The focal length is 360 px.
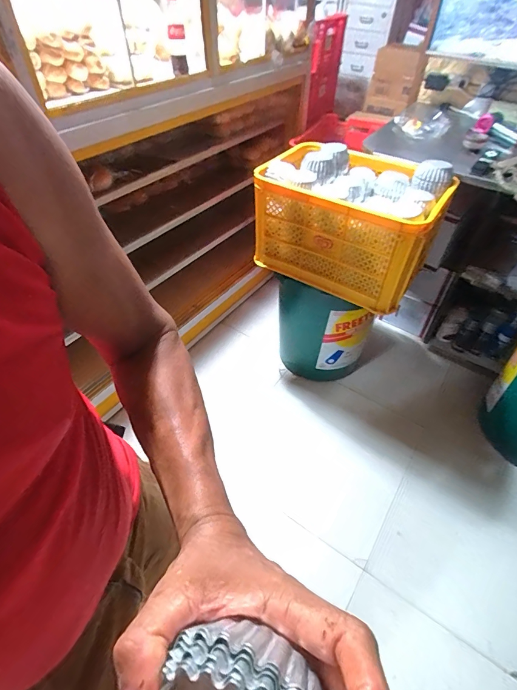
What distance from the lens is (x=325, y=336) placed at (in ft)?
4.33

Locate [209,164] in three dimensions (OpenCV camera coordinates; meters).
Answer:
(-0.202, -0.746, 1.491)

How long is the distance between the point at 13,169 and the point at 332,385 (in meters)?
1.42

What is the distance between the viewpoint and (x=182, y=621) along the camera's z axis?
17.8 cm

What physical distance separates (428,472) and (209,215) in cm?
130.9

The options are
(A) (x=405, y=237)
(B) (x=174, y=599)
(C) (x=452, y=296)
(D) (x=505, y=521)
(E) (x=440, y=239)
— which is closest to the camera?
(B) (x=174, y=599)

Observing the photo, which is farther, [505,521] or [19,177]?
[505,521]

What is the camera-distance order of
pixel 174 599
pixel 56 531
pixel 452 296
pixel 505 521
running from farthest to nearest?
pixel 452 296 > pixel 505 521 > pixel 56 531 > pixel 174 599

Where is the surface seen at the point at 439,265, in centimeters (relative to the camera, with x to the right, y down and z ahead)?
(70.9, -31.2, 141.0)

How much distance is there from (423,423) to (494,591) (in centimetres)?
53.3

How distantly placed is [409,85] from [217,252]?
124.2 centimetres

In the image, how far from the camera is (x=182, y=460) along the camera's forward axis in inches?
11.18

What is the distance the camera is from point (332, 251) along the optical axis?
3.316 feet

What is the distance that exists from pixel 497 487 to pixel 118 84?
5.513 feet

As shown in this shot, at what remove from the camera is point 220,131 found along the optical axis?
129.0 centimetres

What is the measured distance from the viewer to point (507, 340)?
1.47 m

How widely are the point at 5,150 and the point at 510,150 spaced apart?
1.37 meters

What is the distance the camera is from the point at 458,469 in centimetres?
127.2

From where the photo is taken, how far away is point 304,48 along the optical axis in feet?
4.37

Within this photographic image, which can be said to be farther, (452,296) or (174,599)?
(452,296)

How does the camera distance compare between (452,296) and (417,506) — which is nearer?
(417,506)

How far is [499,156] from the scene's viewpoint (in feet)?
3.39

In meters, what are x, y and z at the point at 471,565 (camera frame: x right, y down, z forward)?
(0.637, 0.661, 1.080)
